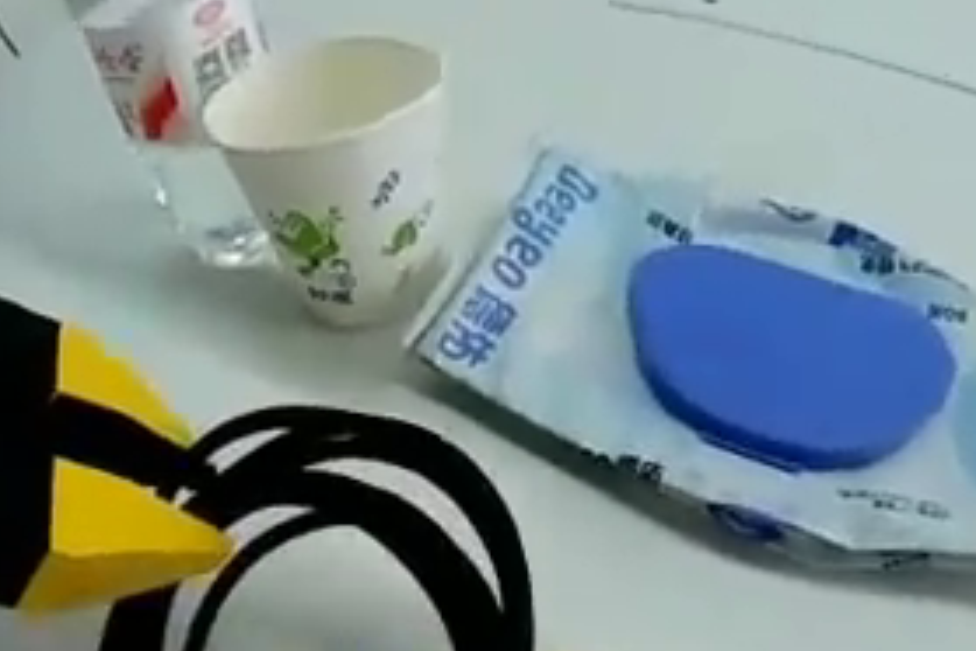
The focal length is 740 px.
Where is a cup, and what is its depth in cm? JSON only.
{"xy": [344, 215], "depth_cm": 21.1}
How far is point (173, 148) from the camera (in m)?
0.234
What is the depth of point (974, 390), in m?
0.195
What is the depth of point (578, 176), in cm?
26.2
